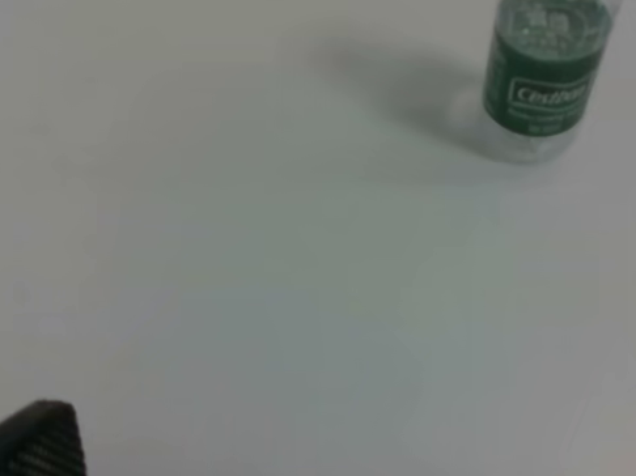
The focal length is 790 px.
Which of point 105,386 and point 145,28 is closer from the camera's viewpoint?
point 105,386

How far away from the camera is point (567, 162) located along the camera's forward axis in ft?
1.446

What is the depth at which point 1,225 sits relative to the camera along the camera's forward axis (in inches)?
17.06

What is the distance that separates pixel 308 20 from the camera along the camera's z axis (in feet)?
1.714

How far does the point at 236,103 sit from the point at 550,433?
26.1 centimetres

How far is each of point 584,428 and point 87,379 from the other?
228 mm

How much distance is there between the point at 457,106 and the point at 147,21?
0.688 feet

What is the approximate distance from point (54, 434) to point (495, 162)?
35.8 centimetres

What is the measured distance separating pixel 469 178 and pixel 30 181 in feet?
0.793

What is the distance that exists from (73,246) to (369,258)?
0.154 meters

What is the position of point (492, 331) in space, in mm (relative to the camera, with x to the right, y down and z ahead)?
(84, 45, 378)

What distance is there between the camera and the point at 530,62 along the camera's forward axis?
1.257 ft

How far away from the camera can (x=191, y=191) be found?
1.445 ft

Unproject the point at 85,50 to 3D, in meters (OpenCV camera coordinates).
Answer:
(-0.144, -0.117, 0.512)

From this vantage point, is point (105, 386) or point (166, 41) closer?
point (105, 386)

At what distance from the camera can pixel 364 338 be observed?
38.0 cm

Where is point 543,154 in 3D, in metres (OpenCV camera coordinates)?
(0.123, -0.045, 0.431)

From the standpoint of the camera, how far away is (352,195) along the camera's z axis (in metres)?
0.434

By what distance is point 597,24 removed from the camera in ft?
1.206

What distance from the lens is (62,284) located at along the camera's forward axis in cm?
40.9
